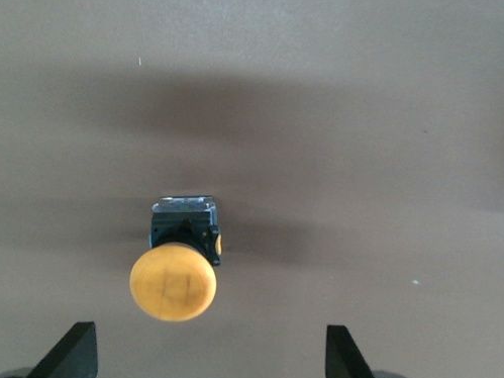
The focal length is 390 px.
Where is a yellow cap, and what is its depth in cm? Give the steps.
Position in the image: (172, 281)
Opposite edges: (129, 282), (215, 282)
Apparent size = 215 − 129 = 86 px
True size ≈ 3.8 cm
Depth = focal length × true size ÷ apparent size = 390 × 3.8 ÷ 86 = 17.2 cm
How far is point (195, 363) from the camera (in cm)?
28.5
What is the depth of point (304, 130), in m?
0.233
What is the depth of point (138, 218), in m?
0.247
